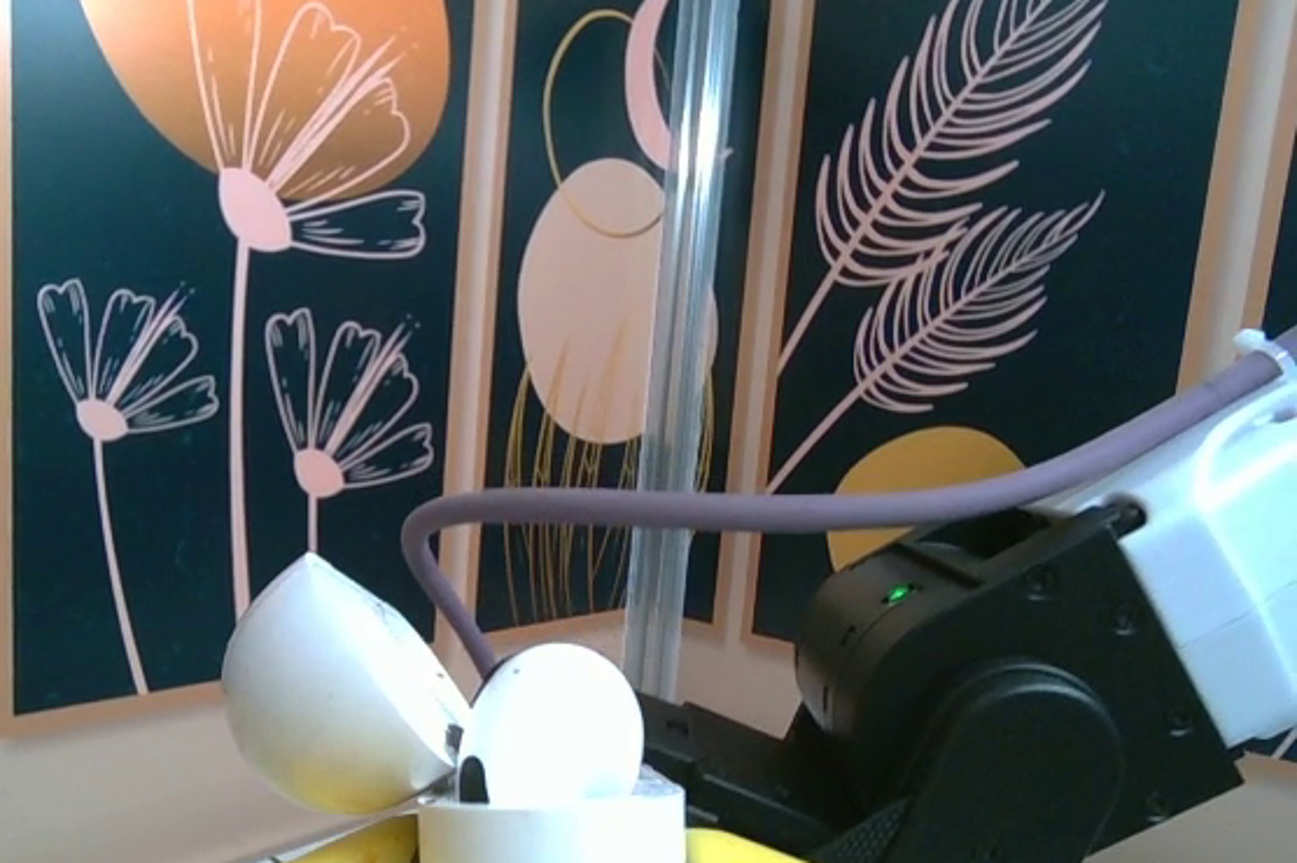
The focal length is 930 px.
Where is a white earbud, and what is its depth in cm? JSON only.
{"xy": [554, 731], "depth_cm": 7.9}
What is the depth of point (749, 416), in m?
0.860
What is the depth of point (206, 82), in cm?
53.5
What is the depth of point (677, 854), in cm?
7.3
